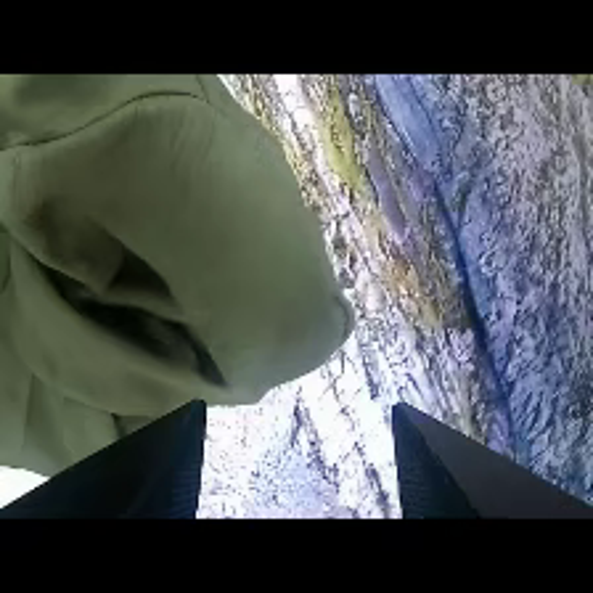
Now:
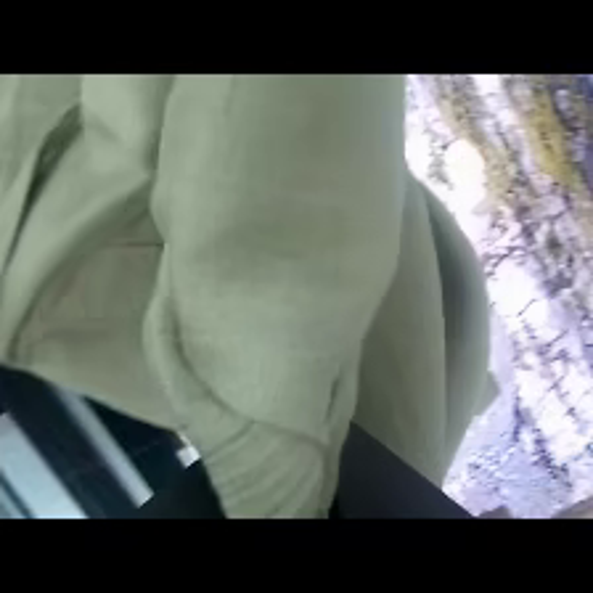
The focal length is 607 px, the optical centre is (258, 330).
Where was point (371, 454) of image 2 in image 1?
on the gripper
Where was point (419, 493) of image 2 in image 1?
on the gripper
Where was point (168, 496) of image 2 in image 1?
on the gripper
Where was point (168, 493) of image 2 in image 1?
on the gripper
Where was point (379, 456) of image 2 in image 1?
on the gripper
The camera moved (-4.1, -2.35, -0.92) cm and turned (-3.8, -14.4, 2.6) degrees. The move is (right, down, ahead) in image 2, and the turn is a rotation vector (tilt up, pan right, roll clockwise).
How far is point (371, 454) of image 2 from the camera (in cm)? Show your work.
Same point in image 1: it moves with the camera, so can't triangulate
Depth by eye ≈ 13.2 cm
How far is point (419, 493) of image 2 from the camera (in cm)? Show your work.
Same point in image 1: it moves with the camera, so can't triangulate
Depth by eye ≈ 11.4 cm
